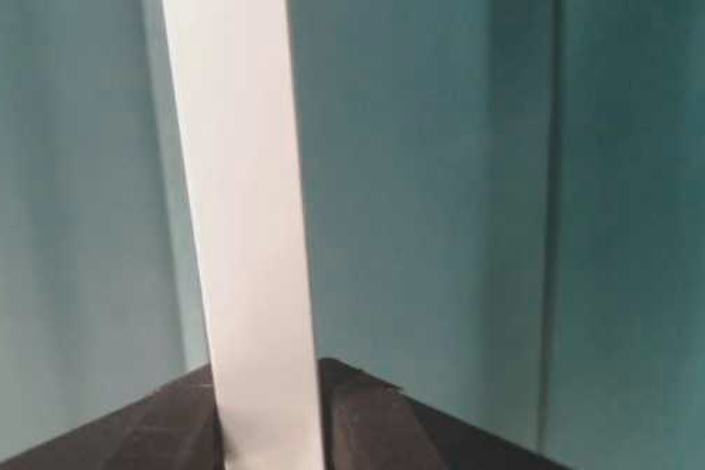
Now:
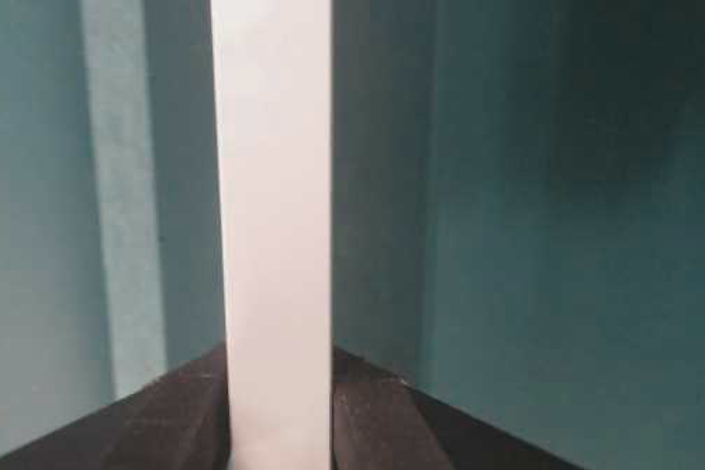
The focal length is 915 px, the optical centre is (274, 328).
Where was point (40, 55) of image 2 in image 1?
[124, 22]
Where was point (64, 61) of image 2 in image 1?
[133, 24]
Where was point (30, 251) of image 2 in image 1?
[122, 110]
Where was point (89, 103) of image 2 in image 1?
[145, 41]
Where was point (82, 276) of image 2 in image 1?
[146, 120]
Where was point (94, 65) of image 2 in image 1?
[146, 24]
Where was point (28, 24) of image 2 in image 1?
[118, 9]
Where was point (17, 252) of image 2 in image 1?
[117, 111]
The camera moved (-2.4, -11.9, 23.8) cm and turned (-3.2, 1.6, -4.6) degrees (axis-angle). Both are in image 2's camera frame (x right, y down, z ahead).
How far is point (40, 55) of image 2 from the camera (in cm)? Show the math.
In image 1: (124, 22)
Lens distortion: small
Corrected for the turn = (124, 22) rotated by (3.2, -1.6, 4.6) degrees = (122, -50)
Parallax in y = -50 − 55 = -105 px
Pixels from centre = -50 − 328 = -378 px
Depth = (focal length × move down − pixels from centre × move ahead) ÷ parallax = (915 × (-11.9) − (-378) × 23.8) ÷ (-105) = (-10888.5 − (-8996.4)) ÷ (-105) = -1892.1 ÷ (-105) = 18.0 cm
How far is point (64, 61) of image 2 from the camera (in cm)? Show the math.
In image 1: (133, 24)
Lens distortion: small
Corrected for the turn = (133, 24) rotated by (3.2, -1.6, 4.6) degrees = (131, -47)
Parallax in y = -47 − 61 = -108 px
Pixels from centre = -47 − 328 = -375 px
Depth = (focal length × move down − pixels from centre × move ahead) ÷ parallax = (915 × (-11.9) − (-375) × 23.8) ÷ (-108) = (-10888.5 − (-8925)) ÷ (-108) = -1963.5 ÷ (-108) = 18.2 cm
